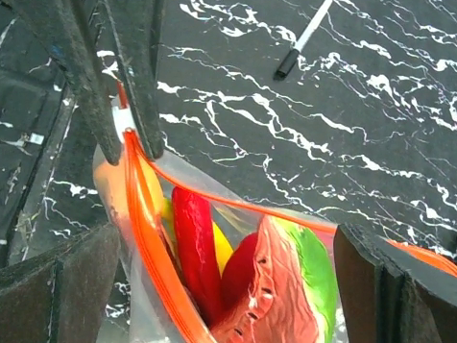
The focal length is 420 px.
Prompt: How far away is the food at (274, 329) from the hand's fingertips? Answer in centimeters.
Response: The straight-line distance between the gripper tips and the food at (274, 329) is 9.2 cm.

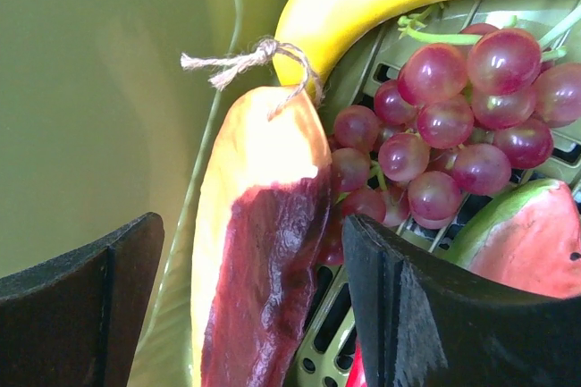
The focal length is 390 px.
Prompt: How far away is the watermelon slice at (518, 244) from the hand's fingertips? Answer in centimeters.
Response: The straight-line distance between the gripper tips and the watermelon slice at (518, 244) is 9.4 cm.

